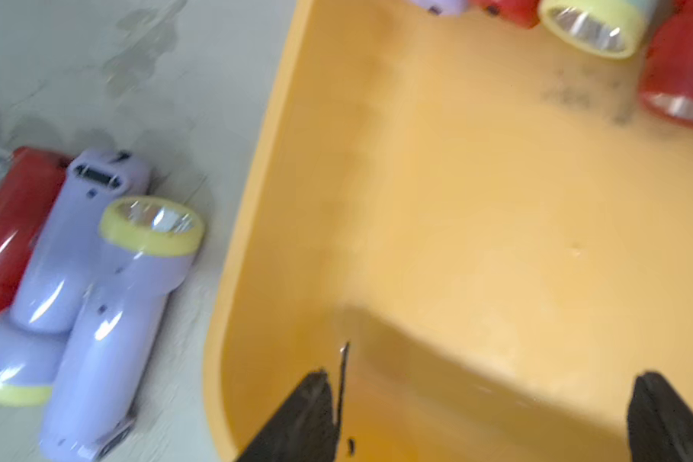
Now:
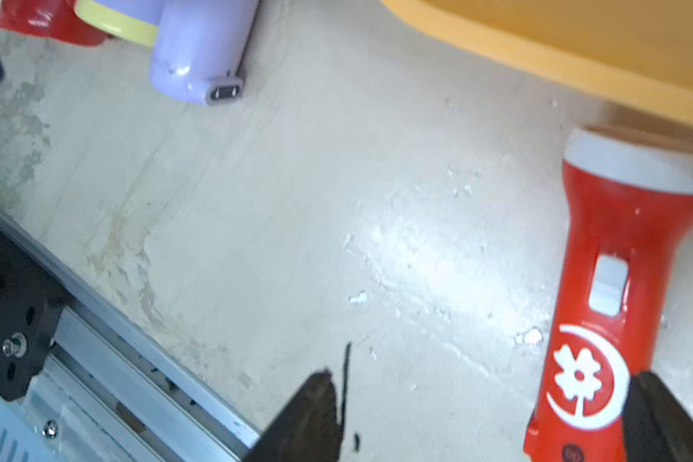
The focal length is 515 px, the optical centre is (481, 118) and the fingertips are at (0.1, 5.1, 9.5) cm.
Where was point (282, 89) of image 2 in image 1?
[172, 429]
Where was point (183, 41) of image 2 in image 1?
[69, 414]
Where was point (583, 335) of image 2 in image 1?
out of view
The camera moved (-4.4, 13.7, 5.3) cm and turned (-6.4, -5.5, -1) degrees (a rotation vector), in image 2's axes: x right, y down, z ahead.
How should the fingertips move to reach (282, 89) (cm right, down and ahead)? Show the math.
Same point in image 1: (172, 429)
Lens distortion: small, but non-square pixels can throw off triangulation
Depth by eye ≈ 25.9 cm
Right of the camera ≈ -10.0 cm
Down from the camera ≈ -1.3 cm
Offset = (right, down, depth) - fingertips = (-10.0, -1.3, 25.9) - (0.1, 5.1, 9.5) = (-10.1, -6.4, 16.4) cm
Between the fingers? no
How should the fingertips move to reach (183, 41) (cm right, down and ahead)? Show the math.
Same point in image 1: (69, 414)
Lens distortion: small, but non-square pixels can throw off triangulation
Depth by eye ≈ 23.8 cm
Right of the camera ≈ -13.8 cm
Down from the camera ≈ -3.3 cm
Offset = (right, down, depth) - fingertips = (-13.8, -3.3, 23.8) - (0.1, 5.1, 9.5) = (-13.9, -8.4, 14.3) cm
Between the fingers? no
